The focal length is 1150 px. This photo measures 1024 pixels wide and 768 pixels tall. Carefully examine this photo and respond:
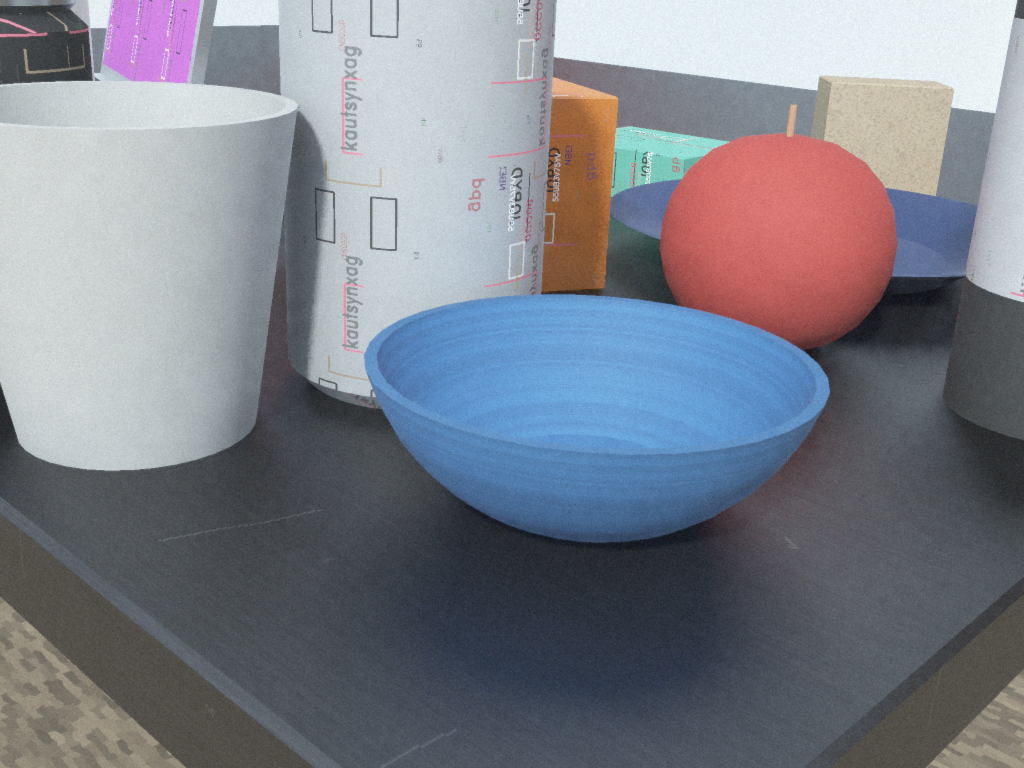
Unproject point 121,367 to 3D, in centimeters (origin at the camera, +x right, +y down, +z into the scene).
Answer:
(-9.4, -0.4, 27.5)

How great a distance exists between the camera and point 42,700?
1293 mm

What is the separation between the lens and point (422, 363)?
0.30 metres

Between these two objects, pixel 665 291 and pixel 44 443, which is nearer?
pixel 44 443

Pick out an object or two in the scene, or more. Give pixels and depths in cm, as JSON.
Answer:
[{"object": "box", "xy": [887, 126], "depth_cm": 61.3}, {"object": "cup", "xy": [137, 265], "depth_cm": 26.4}]

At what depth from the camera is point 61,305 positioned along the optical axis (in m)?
0.27

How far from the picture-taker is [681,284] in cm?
38.2

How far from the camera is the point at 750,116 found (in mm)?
992

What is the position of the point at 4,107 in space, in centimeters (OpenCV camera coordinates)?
(-13.6, -7.4, 30.7)

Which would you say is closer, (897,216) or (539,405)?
(539,405)

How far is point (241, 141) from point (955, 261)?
35.7cm

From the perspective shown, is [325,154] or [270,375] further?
[270,375]

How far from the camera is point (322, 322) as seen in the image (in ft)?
1.07

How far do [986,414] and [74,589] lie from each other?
10.04 inches

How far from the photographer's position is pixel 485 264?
31.9 cm

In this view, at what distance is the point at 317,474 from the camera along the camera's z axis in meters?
0.29

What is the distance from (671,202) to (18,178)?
0.700 feet

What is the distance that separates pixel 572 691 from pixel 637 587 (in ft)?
0.14
